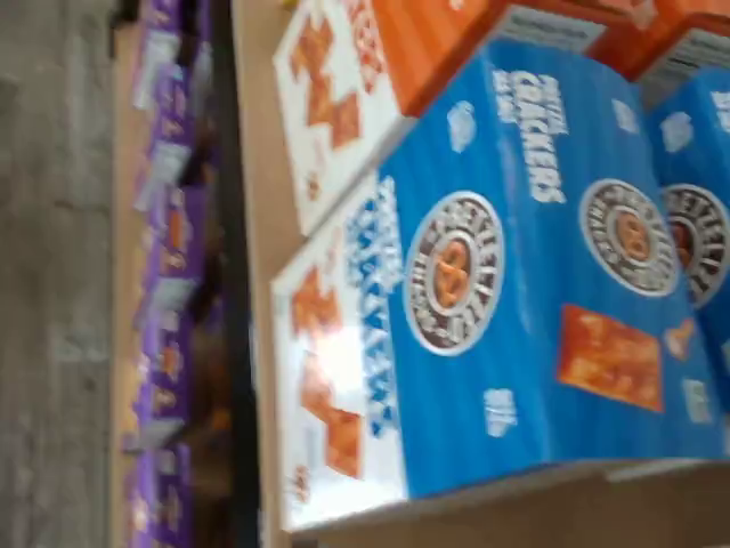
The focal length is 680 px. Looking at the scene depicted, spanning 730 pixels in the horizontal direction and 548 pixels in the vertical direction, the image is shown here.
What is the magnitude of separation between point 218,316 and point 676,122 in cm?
78.3

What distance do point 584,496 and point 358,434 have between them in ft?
0.748

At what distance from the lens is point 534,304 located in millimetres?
200

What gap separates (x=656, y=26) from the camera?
309 mm

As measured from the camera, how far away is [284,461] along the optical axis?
35.8cm

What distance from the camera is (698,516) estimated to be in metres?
0.481

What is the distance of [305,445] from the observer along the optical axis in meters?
0.334

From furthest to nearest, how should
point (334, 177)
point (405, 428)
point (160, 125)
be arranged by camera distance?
point (160, 125)
point (334, 177)
point (405, 428)

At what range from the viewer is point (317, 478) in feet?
1.042

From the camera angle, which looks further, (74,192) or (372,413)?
(74,192)

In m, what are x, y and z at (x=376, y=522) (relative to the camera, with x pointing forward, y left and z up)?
(0.361, -0.001, -0.123)

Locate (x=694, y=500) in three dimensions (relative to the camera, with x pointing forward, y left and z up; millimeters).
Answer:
(485, -223, -150)

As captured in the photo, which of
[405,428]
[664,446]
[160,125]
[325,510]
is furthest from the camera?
[160,125]

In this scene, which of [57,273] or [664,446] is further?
[57,273]

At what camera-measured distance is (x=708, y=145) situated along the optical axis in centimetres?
28.7

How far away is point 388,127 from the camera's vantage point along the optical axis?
332 mm

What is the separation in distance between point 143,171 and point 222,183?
0.599 m

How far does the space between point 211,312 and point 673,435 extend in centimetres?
88.0

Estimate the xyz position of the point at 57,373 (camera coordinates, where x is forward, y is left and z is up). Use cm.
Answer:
(101.2, 46.3, -12.8)

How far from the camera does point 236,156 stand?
47.5 centimetres

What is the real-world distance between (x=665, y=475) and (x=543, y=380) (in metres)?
0.347

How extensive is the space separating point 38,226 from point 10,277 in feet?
0.317

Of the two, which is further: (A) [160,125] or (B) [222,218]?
(A) [160,125]
